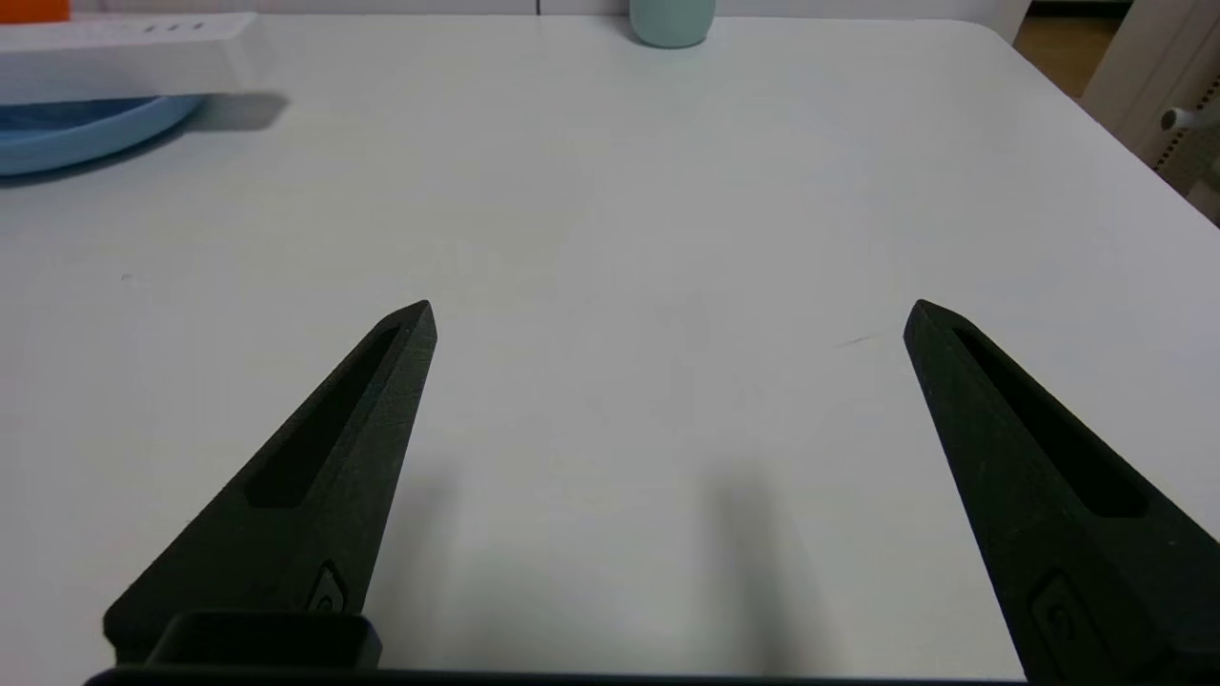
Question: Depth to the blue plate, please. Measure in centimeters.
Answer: About 33.2 cm from the camera.

